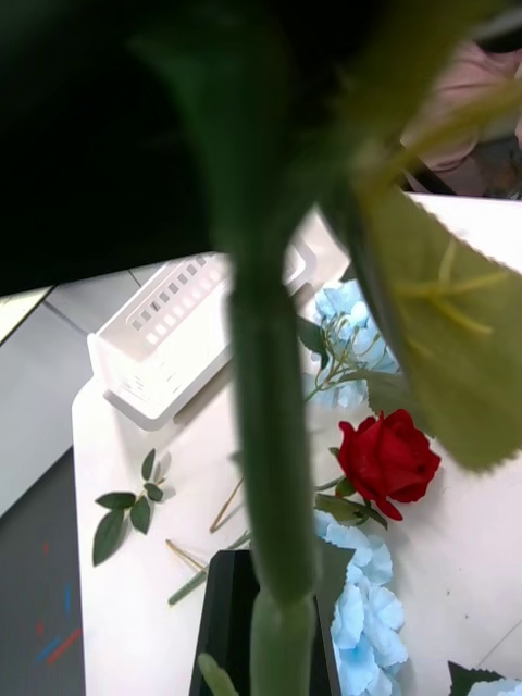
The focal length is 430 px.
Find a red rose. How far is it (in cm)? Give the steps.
Position in the image: (394, 458)
Edge pixels: (361, 423), (417, 499)
Size in the image = sqrt((417 - 361)^2 + (499 - 423)^2) = 94 px
Real size: about 7.4 cm
Distance from the camera = focal length * real size / size in the image = 430 * 7.4 / 94 = 33.9 cm
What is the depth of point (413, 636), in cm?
29.7
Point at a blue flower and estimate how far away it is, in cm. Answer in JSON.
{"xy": [367, 646], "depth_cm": 26.3}
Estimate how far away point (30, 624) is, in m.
1.856
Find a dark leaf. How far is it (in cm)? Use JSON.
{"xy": [108, 535], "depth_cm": 56.8}
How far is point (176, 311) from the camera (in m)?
0.855
